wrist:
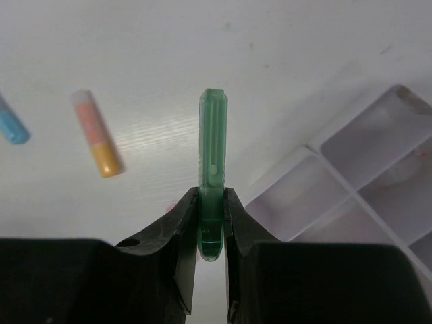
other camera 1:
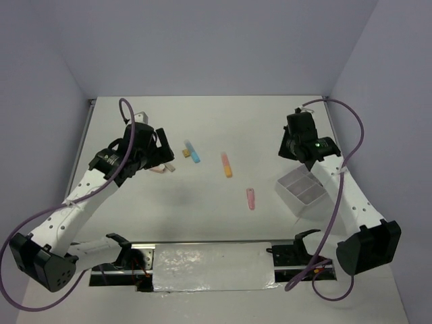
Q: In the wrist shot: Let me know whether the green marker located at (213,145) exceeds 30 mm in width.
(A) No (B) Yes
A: (A)
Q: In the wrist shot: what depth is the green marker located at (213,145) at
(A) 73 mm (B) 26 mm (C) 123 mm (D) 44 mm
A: (C)
